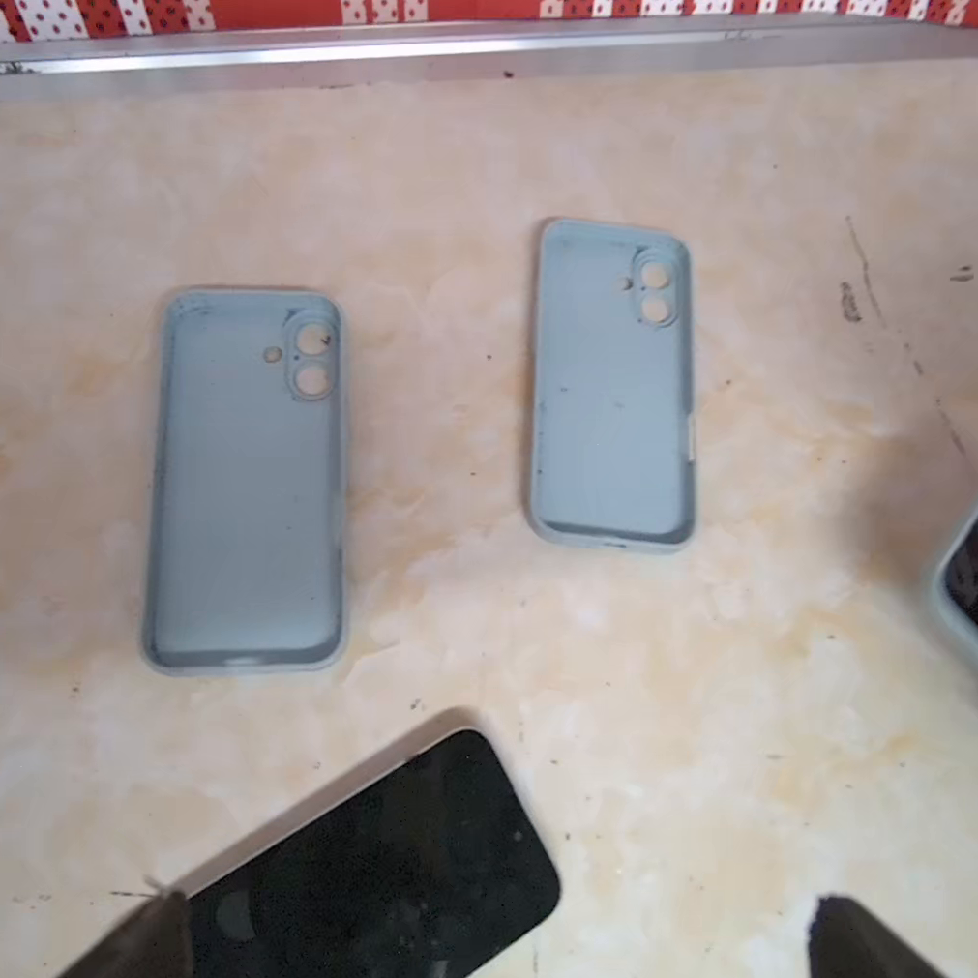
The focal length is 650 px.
If a hand at the photo's centre retreats from the pale grey phone case at (244, 599), does it go right or left?
right
Which way should the gripper drift, right or left, to bump into the pale grey phone case at (244, 599)?
left
